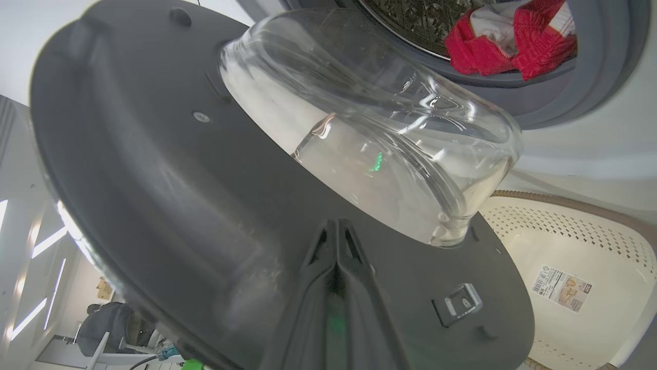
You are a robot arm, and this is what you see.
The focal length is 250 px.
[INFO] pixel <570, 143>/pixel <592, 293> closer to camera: pixel <570, 143>
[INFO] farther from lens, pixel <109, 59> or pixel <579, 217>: pixel <579, 217>
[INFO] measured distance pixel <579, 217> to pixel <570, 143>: 17.7 centimeters
